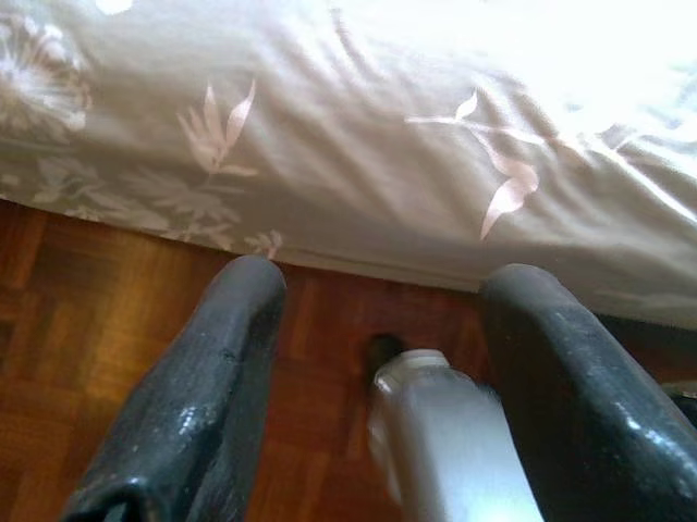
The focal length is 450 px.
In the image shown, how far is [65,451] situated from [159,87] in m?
0.651

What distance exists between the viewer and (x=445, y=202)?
0.938 ft

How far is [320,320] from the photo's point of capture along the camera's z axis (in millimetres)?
699

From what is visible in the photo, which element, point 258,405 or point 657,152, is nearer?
point 258,405

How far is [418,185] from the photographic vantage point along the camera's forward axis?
0.283 metres

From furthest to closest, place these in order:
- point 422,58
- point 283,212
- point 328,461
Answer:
1. point 328,461
2. point 283,212
3. point 422,58

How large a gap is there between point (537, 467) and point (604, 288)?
29.6 centimetres

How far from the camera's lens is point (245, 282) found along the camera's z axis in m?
0.086

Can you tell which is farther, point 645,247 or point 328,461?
point 328,461

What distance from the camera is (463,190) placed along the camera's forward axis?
0.280 meters

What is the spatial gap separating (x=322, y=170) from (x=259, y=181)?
1.79 inches

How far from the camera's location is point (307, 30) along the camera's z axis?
0.262m

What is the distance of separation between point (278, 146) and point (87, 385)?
59.6cm

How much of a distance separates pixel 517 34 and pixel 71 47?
27.0cm

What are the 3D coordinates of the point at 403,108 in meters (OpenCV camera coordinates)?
(0.034, -0.092, 0.267)

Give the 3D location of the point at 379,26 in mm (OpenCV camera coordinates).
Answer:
(19, -140, 262)

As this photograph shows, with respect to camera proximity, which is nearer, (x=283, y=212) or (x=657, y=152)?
(x=657, y=152)

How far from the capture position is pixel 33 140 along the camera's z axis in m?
0.315

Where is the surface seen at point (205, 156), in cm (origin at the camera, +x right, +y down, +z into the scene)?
(-9.4, -6.9, 29.1)

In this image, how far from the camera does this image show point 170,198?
14.12 inches

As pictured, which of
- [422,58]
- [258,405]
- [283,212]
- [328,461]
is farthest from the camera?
[328,461]

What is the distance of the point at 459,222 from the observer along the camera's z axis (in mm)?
292

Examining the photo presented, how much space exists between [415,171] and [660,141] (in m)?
0.149
